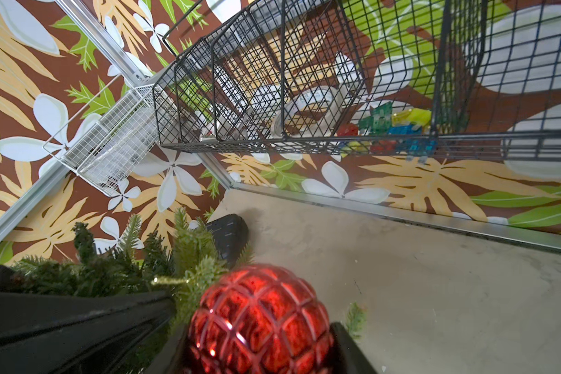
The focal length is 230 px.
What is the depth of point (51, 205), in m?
0.58
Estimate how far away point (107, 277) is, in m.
0.17
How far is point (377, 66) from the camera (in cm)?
29.2
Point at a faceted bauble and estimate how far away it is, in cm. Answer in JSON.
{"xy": [259, 336], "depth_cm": 6.8}
